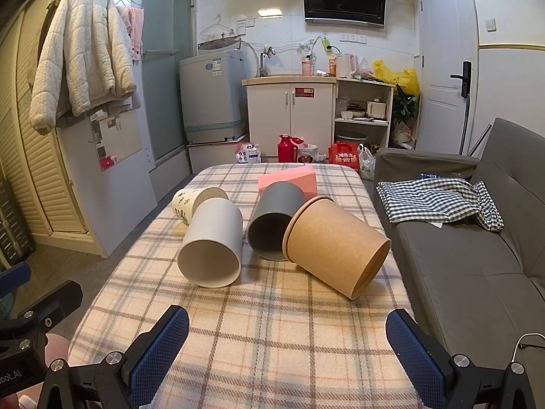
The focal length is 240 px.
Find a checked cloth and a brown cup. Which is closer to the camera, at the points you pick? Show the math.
Checked cloth: at (287, 378), depth ≈ 17.9 cm
Brown cup: at (328, 241), depth ≈ 22.3 cm
Comparison: 17.9 < 22.3
Closer to the camera: checked cloth
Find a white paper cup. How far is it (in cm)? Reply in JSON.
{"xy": [210, 249], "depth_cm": 26.8}
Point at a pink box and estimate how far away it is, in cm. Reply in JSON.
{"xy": [302, 176], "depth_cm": 38.2}
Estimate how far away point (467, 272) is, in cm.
53.7
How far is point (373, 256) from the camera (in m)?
0.20
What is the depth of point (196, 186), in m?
0.49
